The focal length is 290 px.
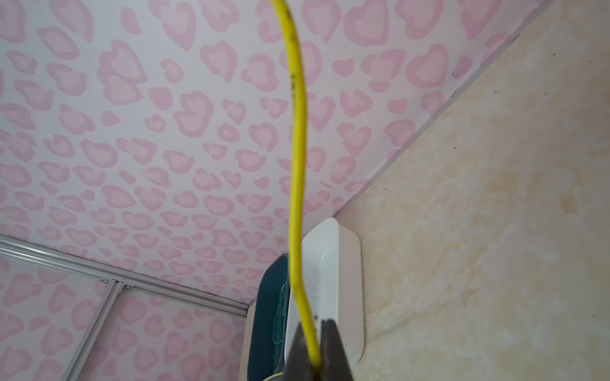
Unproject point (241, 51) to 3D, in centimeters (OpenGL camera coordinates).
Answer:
(-10.5, 21.6, -47.7)

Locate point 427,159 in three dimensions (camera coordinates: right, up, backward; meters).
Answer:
(0.208, 0.050, -0.487)

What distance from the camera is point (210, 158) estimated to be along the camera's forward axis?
62.8 centimetres

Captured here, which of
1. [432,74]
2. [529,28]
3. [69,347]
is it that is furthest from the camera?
[69,347]

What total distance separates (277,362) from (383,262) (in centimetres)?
36.7

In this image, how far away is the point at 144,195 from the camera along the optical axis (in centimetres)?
70.7

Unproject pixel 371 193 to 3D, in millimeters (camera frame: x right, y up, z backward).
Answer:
(136, -5, -596)

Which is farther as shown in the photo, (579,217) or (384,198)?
(384,198)

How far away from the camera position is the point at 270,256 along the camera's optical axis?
0.849 meters

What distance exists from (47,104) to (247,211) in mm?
434

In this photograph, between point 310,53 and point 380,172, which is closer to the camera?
point 310,53

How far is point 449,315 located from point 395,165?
27.0 centimetres

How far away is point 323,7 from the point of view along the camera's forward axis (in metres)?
0.426

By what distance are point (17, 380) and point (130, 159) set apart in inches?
21.01

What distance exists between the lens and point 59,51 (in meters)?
0.492

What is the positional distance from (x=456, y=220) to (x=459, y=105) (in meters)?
0.186

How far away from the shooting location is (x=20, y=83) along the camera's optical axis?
533 millimetres

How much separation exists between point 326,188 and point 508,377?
0.447 m

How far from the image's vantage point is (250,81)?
1.674ft

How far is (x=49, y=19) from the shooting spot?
460mm

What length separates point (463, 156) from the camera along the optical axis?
1.388ft

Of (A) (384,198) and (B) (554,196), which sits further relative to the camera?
(A) (384,198)

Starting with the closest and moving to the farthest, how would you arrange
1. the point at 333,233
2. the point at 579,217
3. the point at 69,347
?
the point at 579,217, the point at 333,233, the point at 69,347
